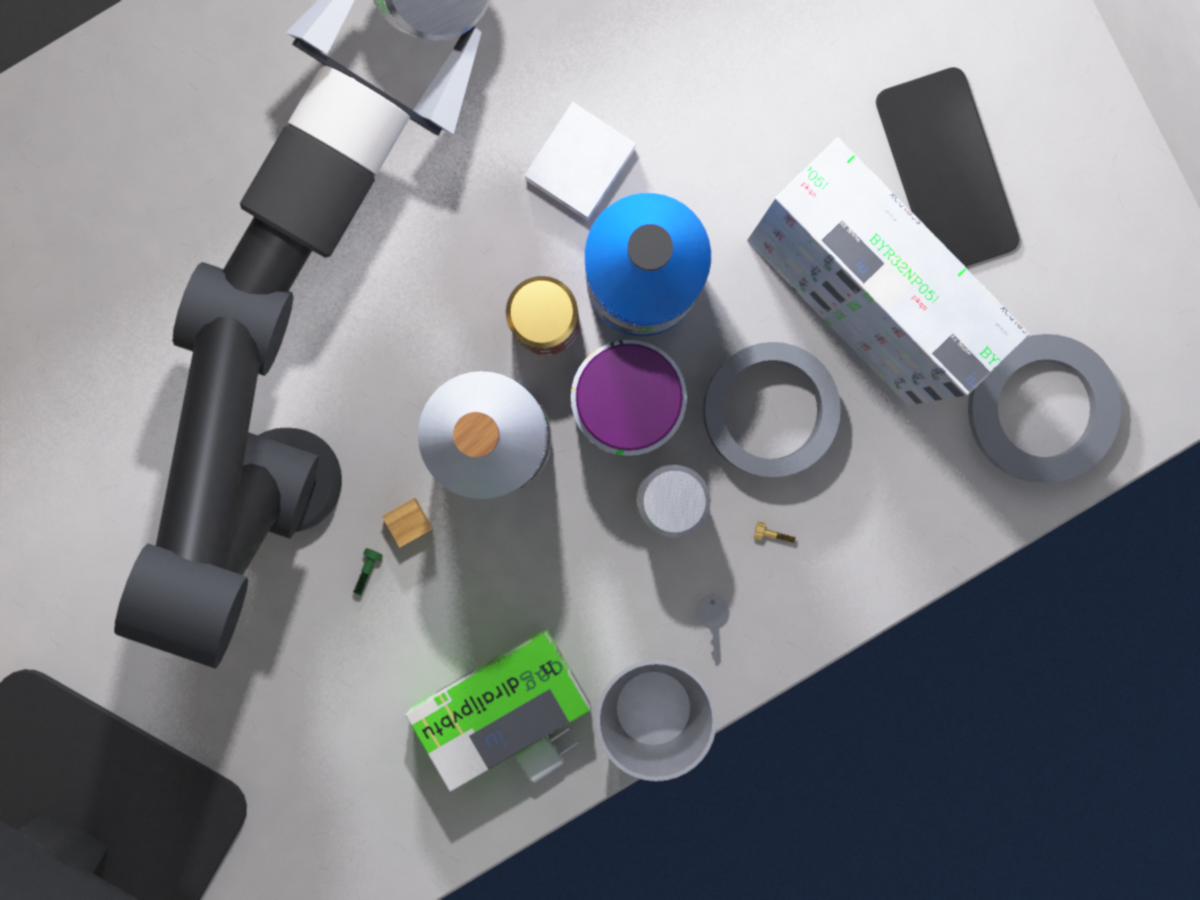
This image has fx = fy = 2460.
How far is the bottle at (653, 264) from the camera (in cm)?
169.2
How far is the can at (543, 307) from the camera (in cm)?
179.8
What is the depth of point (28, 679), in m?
1.92
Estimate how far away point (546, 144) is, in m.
1.89
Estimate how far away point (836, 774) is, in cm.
282.1
